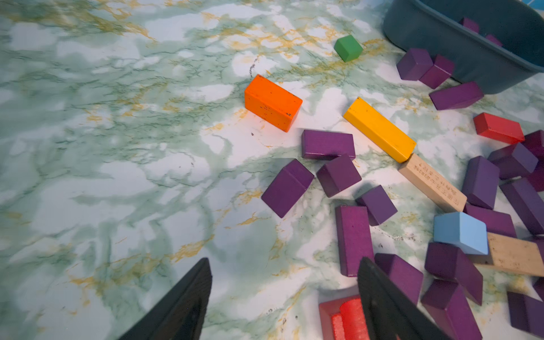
How far in front of the tool tip does the yellow bar at (365, 118) sit along the approach axis, ignoring sideways offset? Answer: 17.2 cm
How far in front of the tool tip does the orange block at (271, 102) sit along the approach axis, ignoring sideways offset? Answer: 14.7 cm
How far in front of the tool tip does the purple cube at (339, 175) sit along the approach axis, ignoring sideways offset? Answer: 10.0 cm
How far in front of the tool tip does the light-blue cube at (459, 230) sit along the approach axis, ignoring sideways offset? Answer: 7.5 cm
In which direction and by how much should the end effector translate sideways to align with the purple cube at (339, 175)? Answer: right: 5.7 cm
Which way to the light-blue cube at (459, 230) from the tool tip, left or right? Answer: right
In the wrist cam, what up/down offset separates the end effector's pointing axis from the orange block at (271, 102)? Answer: up: 4.7 cm
What would it take, sideways and vertically, for the arm to point at the yellow bar at (365, 118)? Answer: right: 10.5 cm, up: 2.3 cm
